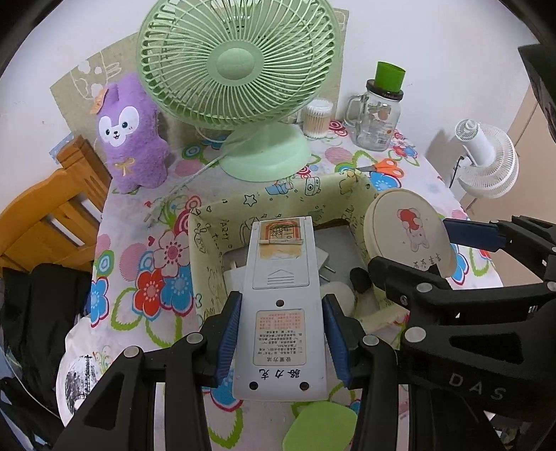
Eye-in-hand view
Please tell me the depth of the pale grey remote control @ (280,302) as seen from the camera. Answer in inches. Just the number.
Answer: 4.3
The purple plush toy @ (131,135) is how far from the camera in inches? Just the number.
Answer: 11.0
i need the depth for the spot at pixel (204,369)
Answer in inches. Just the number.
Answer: 2.4
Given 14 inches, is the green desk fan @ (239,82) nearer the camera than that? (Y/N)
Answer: Y
